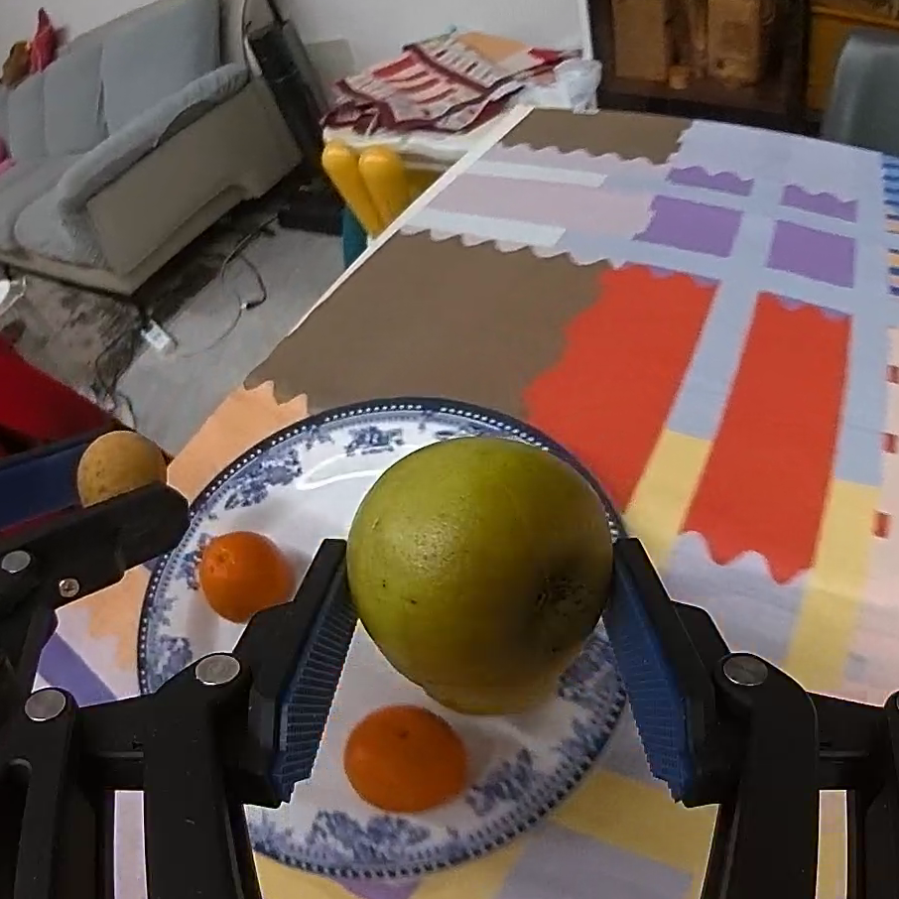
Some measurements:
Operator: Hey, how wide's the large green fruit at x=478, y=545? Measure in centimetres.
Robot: Roughly 4.6 cm.
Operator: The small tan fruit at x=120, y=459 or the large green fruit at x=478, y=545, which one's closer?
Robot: The large green fruit.
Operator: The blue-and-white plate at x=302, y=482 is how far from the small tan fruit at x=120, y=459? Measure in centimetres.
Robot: Roughly 15.2 cm.
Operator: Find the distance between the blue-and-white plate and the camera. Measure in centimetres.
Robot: Roughly 28.9 cm.
